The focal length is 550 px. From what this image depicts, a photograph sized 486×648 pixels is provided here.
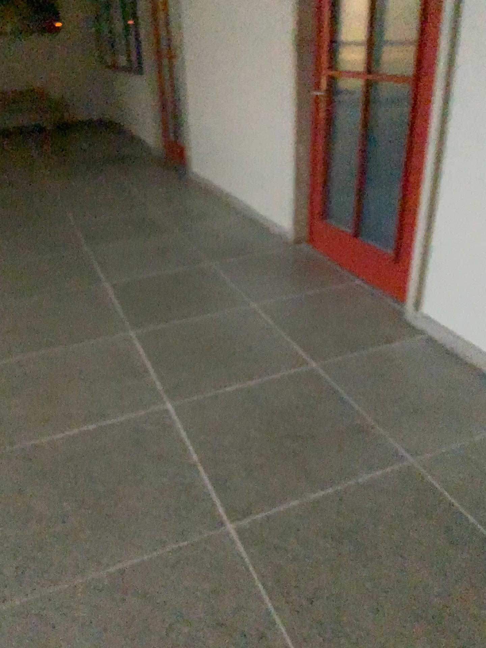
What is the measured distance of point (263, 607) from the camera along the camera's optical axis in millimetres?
1434

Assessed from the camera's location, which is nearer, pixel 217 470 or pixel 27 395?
pixel 217 470

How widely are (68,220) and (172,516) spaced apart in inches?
132

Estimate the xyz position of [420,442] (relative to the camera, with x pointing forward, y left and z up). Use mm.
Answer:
(1985, -648, -458)

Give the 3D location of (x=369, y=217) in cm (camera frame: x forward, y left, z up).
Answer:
(347, -81, 63)

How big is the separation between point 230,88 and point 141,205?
123cm

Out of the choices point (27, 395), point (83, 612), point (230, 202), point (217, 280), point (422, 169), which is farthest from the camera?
point (230, 202)

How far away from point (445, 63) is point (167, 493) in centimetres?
205

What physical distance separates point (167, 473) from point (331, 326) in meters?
1.24

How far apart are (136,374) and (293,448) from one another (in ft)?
2.72

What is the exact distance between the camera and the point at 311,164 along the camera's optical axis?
140 inches

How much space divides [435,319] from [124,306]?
1.65 m

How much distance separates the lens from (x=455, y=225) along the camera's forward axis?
2.41m

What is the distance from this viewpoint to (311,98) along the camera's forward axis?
3.39 m

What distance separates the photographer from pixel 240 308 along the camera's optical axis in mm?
2994

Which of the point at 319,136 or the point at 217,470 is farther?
the point at 319,136

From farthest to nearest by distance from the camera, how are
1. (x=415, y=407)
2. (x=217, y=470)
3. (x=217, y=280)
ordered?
(x=217, y=280) → (x=415, y=407) → (x=217, y=470)

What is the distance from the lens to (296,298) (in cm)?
309

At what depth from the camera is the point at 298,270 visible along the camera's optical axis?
3.45 meters

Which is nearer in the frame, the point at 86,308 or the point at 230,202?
the point at 86,308

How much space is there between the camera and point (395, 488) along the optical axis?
5.90ft

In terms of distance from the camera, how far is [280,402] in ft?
7.34

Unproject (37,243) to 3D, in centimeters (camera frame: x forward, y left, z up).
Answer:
(405, 151, 55)
